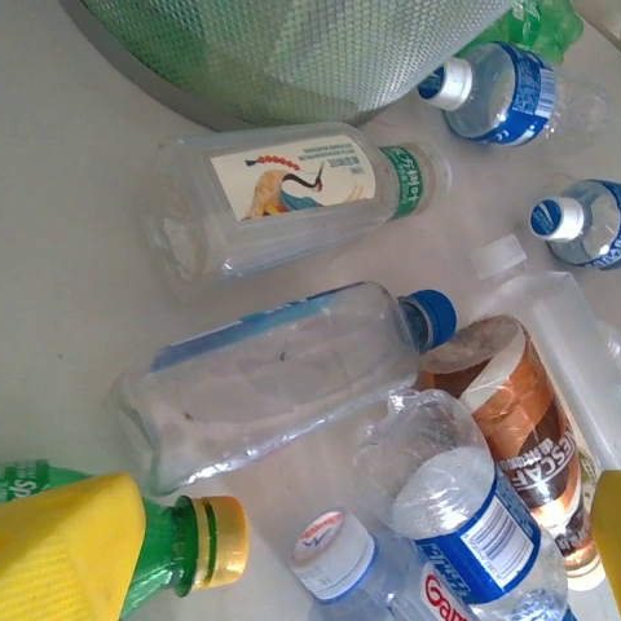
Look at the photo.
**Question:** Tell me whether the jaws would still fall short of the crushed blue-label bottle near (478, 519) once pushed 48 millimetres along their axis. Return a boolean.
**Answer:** True

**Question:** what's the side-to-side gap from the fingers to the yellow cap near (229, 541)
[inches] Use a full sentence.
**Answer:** Lining my fingers up with the yellow cap near (229, 541) takes a sideways move of 1.8 inches left.

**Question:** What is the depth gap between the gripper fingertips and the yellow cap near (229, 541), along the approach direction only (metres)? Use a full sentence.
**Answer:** The forward distance from the fingertips along the gripper's axis to the yellow cap near (229, 541) is 0.052 metres.

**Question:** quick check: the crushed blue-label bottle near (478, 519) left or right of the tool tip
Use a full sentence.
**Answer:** Relative to the gripper, the crushed blue-label bottle near (478, 519) is on the right.

